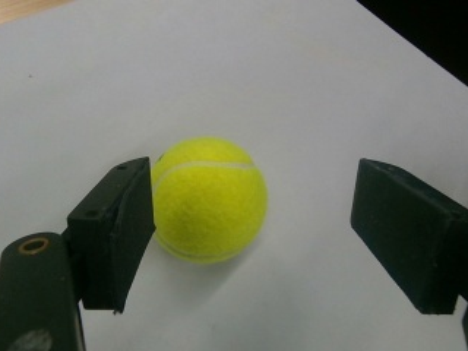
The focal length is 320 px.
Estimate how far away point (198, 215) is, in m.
0.142
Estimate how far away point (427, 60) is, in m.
0.366
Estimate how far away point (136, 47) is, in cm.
25.5
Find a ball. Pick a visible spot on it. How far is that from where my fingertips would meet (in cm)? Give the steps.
Where the fingertips would meet: at (249, 181), depth ≈ 11.2 cm
Ball: at (208, 199), depth ≈ 14.3 cm
Forward = object depth − fingertip depth = 14.3 − 11.2 = 3.1 cm
Right of the fingertips ≈ -1.6 cm
Down from the fingertips ≈ 0.9 cm
Total distance = √(forward² + right² + down²) = √(3.1² + (-1.6)² + 0.9²) = 3.6 cm
